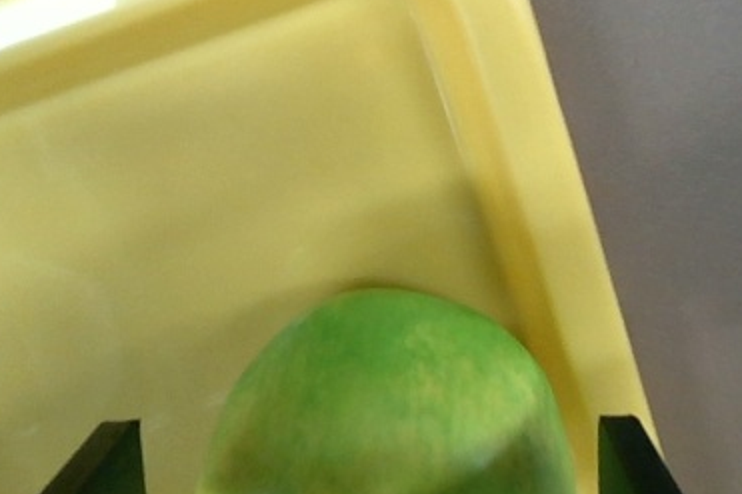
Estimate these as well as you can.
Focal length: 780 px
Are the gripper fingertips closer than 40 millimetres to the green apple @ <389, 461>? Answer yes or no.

yes

